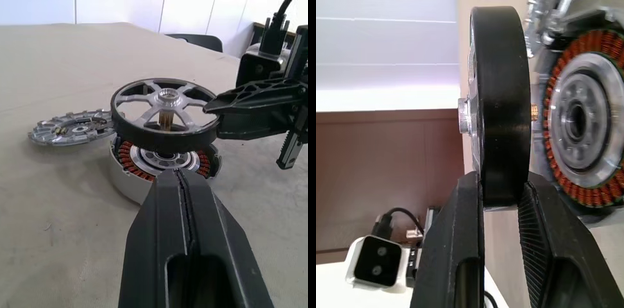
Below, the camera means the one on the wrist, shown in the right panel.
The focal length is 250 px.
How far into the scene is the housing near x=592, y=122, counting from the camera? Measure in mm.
around 107 mm

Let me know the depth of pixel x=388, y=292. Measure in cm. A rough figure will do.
around 22 cm

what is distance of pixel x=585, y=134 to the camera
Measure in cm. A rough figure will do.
around 11 cm

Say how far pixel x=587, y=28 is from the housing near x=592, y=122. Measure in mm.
around 41 mm

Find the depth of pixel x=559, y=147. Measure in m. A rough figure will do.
around 0.14 m

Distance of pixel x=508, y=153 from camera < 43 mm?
no

